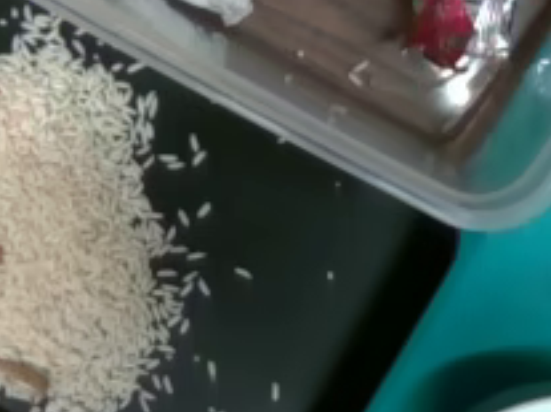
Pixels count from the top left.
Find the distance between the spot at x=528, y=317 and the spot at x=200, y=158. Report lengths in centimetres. That's roughly 12.7 centimetres.
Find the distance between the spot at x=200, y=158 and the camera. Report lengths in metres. The depth is 0.305 metres.
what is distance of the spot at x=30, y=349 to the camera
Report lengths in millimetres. Roughly 318 millimetres from the viewpoint.
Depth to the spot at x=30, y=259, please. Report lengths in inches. The spot at x=30, y=259 sits about 12.3 inches away.
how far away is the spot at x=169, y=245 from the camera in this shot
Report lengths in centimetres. About 31.0 centimetres from the camera.
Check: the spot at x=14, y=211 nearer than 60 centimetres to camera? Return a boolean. true
